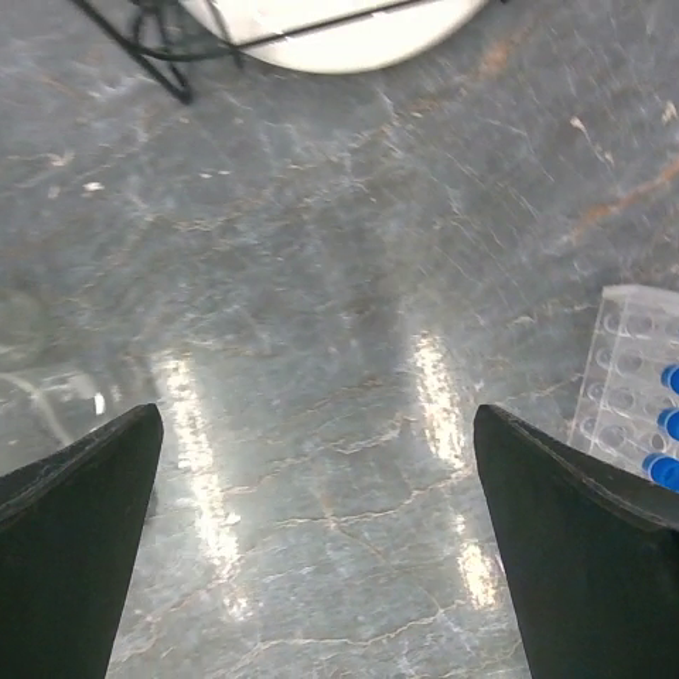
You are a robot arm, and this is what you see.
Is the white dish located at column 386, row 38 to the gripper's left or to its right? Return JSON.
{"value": "right"}
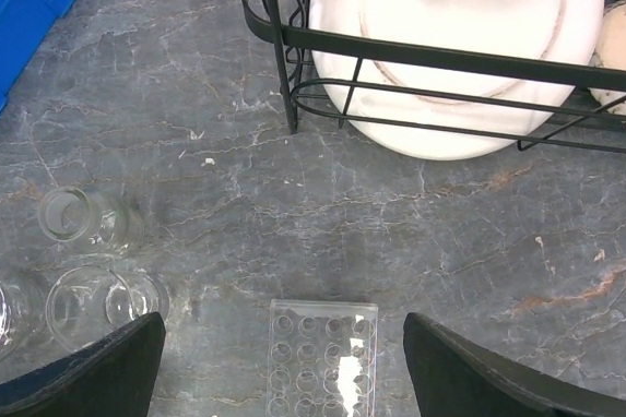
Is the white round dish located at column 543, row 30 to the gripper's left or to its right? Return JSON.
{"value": "right"}
